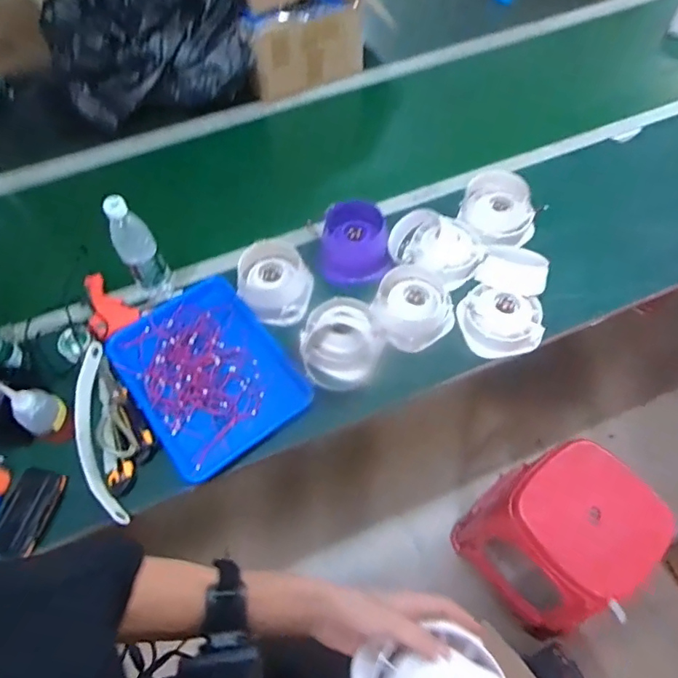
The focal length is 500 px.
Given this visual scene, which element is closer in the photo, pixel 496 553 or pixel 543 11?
pixel 496 553

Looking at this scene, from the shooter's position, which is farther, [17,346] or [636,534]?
[636,534]

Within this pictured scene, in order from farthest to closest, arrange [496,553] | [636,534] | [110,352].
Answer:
[496,553]
[636,534]
[110,352]

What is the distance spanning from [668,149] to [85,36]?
129.0cm

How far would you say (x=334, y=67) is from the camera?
1265mm

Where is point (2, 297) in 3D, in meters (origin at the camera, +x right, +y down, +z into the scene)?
(-0.849, -0.106, 1.270)

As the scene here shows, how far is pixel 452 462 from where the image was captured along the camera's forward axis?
5.086ft

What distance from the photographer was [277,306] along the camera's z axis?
0.912 metres

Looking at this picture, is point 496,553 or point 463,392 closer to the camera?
point 496,553

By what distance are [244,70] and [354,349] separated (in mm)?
729

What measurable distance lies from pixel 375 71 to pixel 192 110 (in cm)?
47.3

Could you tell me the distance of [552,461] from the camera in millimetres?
1084

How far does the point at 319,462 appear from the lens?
5.210 feet

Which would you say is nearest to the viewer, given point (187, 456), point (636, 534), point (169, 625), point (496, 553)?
point (169, 625)

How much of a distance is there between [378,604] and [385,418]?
1.080 metres

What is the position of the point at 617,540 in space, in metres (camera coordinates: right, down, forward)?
(0.573, 0.414, 1.037)

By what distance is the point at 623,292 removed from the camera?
0.953m

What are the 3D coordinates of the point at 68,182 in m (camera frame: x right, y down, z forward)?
(-0.652, -0.377, 1.211)

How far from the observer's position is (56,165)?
117.7 centimetres

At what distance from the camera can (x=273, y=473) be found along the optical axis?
162.1cm

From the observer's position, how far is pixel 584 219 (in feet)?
3.451

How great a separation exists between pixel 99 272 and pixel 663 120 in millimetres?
1292

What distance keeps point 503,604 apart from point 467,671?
1.021 metres
